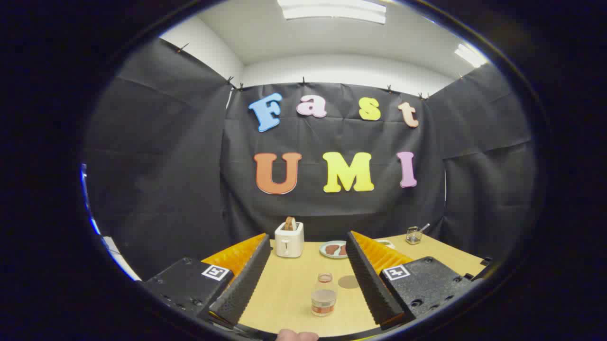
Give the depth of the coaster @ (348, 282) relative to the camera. That's 417 millimeters.
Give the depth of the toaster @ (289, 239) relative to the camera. That's 666 millimeters.
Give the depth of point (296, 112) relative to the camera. That's 1058 millimeters.
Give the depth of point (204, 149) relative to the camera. That's 848 millimeters.
